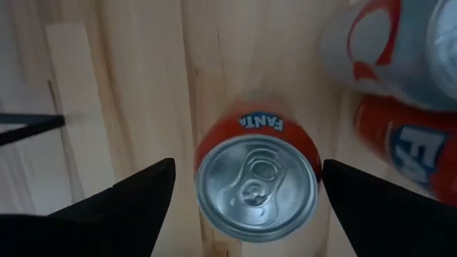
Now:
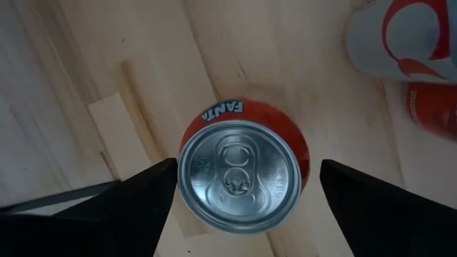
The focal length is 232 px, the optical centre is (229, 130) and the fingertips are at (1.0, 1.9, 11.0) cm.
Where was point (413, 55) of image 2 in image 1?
[365, 59]
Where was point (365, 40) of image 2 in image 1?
[334, 43]
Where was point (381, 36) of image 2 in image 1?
[346, 40]
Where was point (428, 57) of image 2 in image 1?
[375, 61]
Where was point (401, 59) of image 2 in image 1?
[356, 63]
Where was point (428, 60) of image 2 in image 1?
[375, 65]
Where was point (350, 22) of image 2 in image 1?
[328, 26]
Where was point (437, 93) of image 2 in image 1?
[380, 109]
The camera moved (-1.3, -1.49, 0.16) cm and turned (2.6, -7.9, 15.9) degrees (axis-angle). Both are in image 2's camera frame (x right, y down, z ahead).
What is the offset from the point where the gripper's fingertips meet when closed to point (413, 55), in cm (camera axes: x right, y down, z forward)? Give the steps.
Same point in image 1: (365, 59)
Lens distortion: small
Corrected for the turn = (365, 59) rotated by (-2.6, 7.9, -15.9) degrees = (383, 23)
Shift in y = 23 - 55 = -32 px
Pixels from centre = 23 - 130 = -107 px
Depth = (focal length · move down - pixels from centre · move ahead) / shift = (232 · (-1.49) - (-107) · 0.16) / (-32) = (-345.68 - (-17.12)) / (-32) = -328.56 / (-32) = 10.3 cm
Right of the camera = (x - centre x) · depth / focal length = (413 - 229) · 10.3 / 232 = 8.2 cm
Down from the camera = (y - centre y) · depth / focal length = (55 - 130) · 10.3 / 232 = -3.3 cm
Offset = (right, down, depth) - fingertips = (8.2, -3.3, 10.3) - (1.0, 1.9, 11.0) = (7.2, -5.2, -0.7) cm
Is that point where the fingertips would close? no
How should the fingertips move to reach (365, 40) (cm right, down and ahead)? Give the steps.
Same point in image 1: (334, 43)
Lens distortion: small
Corrected for the turn = (334, 43) rotated by (-2.6, 7.9, -15.9) degrees = (344, 18)
Shift in y = 18 - 40 = -22 px
Pixels from centre = 18 - 130 = -112 px
Depth = (focal length · move down - pixels from centre · move ahead) / shift = (232 · (-1.49) - (-112) · 0.16) / (-22) = (-345.68 - (-17.92)) / (-22) = -327.76 / (-22) = 14.9 cm
Right of the camera = (x - centre x) · depth / focal length = (365 - 229) · 14.9 / 232 = 8.7 cm
Down from the camera = (y - centre y) · depth / focal length = (40 - 130) · 14.9 / 232 = -5.8 cm
Offset = (right, down, depth) - fingertips = (8.7, -5.8, 14.9) - (1.0, 1.9, 11.0) = (7.7, -7.7, 3.9) cm
Is that point where the fingertips would close? no
